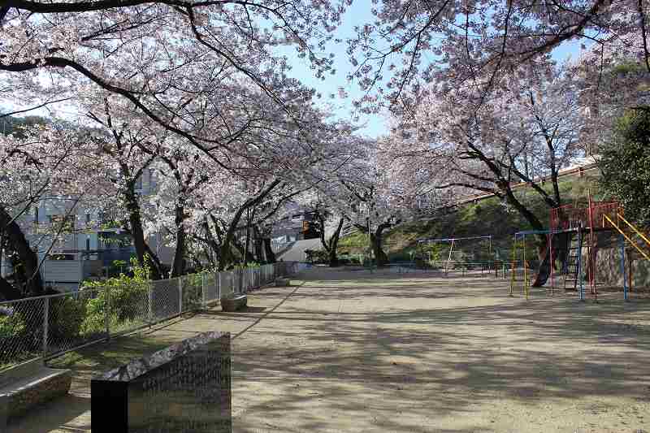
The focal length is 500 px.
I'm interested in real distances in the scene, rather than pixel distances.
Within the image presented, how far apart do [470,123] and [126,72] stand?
35.1 feet

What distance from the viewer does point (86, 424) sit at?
468 cm

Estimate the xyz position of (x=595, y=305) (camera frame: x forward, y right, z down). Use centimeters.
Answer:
(1338, 723, 237)

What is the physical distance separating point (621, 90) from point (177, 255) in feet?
39.0

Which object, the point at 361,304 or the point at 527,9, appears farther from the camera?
the point at 361,304

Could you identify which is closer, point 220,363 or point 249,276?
point 220,363

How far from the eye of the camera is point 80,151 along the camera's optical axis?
11.2 m

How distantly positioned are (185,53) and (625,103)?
31.9ft

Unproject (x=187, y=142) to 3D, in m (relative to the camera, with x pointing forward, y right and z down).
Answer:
(12.24, -3.37, -1.81)

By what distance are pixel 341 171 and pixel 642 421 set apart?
737 inches

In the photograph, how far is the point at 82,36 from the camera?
29.3ft

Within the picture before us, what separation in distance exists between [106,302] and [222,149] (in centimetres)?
356

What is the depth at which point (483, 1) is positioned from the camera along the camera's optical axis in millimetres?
7621

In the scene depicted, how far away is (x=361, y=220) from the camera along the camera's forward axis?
37.8 m

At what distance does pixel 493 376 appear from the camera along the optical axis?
6.21m

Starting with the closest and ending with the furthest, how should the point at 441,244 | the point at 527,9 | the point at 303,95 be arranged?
the point at 527,9, the point at 303,95, the point at 441,244

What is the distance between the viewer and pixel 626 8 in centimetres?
850

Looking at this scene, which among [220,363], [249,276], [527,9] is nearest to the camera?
[220,363]

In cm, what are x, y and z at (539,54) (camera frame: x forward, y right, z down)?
(868, 371, -280)

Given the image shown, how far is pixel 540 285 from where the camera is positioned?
19.2 metres

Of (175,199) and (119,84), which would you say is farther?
(175,199)

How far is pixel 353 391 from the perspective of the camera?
572cm

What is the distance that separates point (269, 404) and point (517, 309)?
942 centimetres
